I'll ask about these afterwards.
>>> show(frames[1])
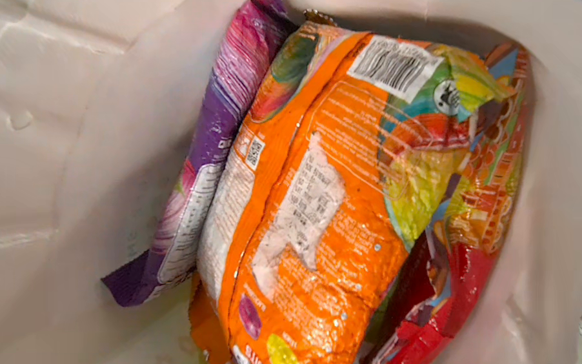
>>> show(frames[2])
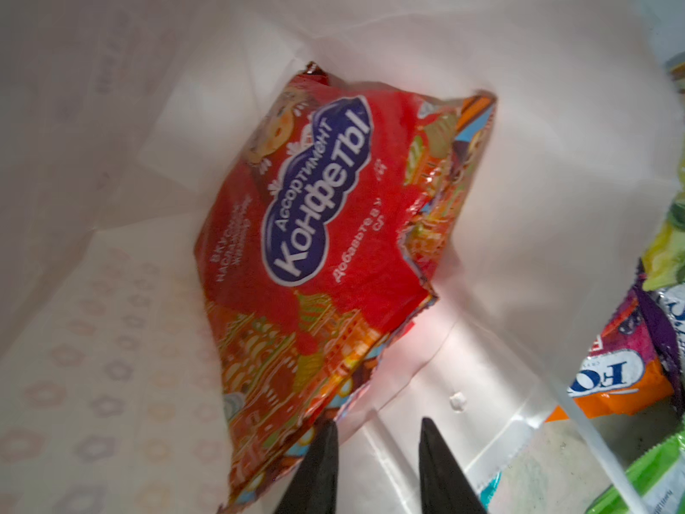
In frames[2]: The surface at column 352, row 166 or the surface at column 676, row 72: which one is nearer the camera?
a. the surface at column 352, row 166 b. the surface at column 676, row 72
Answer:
a
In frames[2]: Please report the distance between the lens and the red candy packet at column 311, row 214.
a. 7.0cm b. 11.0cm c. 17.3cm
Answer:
c
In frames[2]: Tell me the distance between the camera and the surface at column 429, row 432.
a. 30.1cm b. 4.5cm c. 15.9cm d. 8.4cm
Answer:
d
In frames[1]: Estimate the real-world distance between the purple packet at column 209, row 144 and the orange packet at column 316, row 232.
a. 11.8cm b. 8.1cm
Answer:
b
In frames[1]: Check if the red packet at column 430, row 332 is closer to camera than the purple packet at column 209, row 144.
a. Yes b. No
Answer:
a
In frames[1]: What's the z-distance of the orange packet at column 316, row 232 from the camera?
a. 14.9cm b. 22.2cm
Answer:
a
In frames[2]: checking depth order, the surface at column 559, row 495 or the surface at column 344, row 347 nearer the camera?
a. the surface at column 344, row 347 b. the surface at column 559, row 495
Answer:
a
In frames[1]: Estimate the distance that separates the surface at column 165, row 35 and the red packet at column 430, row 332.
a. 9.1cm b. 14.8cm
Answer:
b
